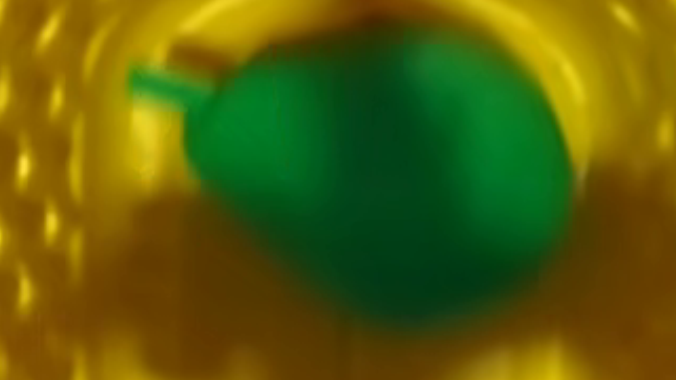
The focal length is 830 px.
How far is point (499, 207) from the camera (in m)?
0.20
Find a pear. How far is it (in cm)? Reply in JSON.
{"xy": [383, 174], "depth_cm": 19.1}
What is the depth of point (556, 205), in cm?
20.1
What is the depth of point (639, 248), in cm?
19.8
